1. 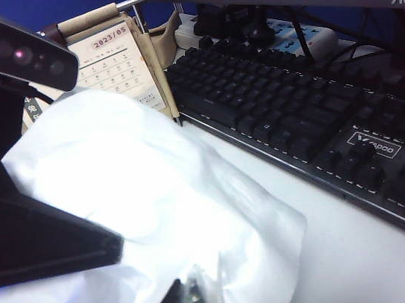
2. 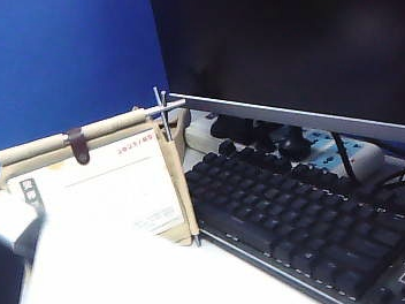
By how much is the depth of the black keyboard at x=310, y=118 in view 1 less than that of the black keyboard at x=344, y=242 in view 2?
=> 188 mm
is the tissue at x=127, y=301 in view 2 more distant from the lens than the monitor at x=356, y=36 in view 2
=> nope
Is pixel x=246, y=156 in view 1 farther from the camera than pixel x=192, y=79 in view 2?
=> nope
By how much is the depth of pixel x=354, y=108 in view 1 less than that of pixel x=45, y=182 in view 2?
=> 248 mm
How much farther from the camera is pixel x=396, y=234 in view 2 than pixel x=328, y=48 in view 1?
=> 129 mm
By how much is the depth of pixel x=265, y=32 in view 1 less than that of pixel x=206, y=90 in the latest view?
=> 155 mm
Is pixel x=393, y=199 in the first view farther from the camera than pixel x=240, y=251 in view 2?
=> nope
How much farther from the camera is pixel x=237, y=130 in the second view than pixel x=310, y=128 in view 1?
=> 406 mm
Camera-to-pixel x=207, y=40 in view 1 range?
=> 440 mm
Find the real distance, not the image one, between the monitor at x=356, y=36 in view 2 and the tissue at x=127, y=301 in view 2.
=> 281 mm
